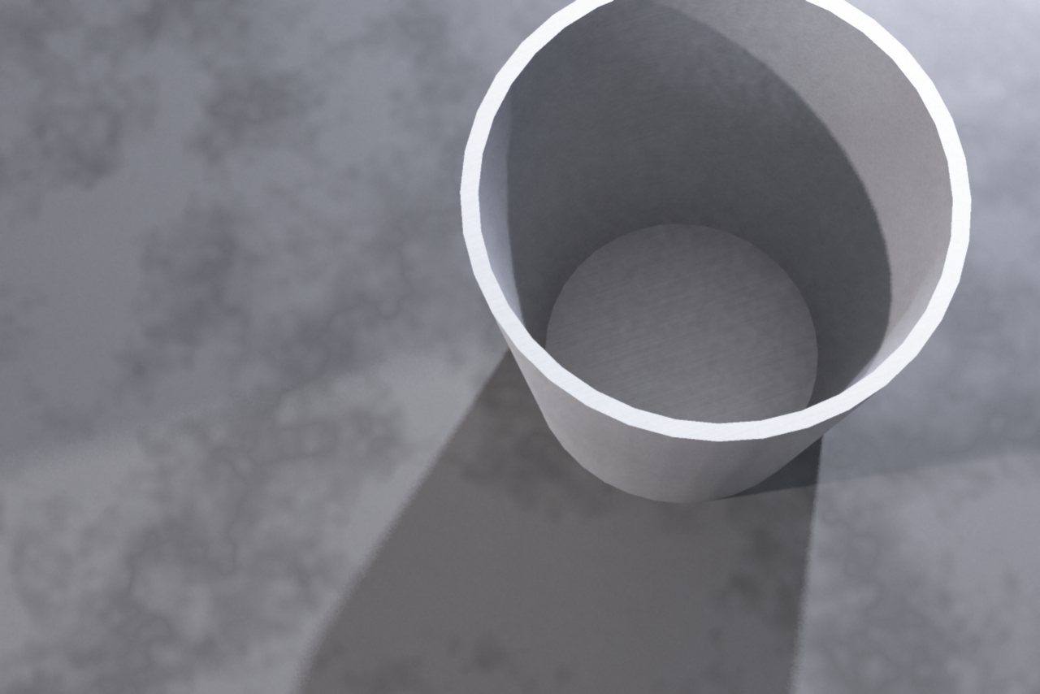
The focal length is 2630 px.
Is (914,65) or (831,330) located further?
(831,330)

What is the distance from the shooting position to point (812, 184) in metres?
0.500

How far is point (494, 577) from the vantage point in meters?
0.514

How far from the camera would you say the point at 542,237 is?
50.3 cm

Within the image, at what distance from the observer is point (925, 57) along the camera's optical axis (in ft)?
1.805

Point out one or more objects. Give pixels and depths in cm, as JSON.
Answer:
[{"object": "cup", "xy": [711, 229], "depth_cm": 53.3}]

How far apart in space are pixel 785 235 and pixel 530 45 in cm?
9.0

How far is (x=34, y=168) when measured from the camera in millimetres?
540

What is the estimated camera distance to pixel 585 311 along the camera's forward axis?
0.528 meters

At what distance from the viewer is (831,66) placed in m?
0.468

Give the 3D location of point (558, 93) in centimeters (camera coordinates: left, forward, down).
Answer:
(-0.7, 47.0, -4.5)

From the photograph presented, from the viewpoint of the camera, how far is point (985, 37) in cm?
55.2

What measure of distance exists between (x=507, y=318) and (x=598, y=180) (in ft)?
0.253

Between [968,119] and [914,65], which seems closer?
[914,65]

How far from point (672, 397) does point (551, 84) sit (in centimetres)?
8.4

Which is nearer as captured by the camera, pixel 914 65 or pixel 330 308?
pixel 914 65

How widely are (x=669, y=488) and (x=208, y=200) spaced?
0.379ft

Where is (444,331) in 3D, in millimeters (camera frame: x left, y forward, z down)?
(15, 530, -3)
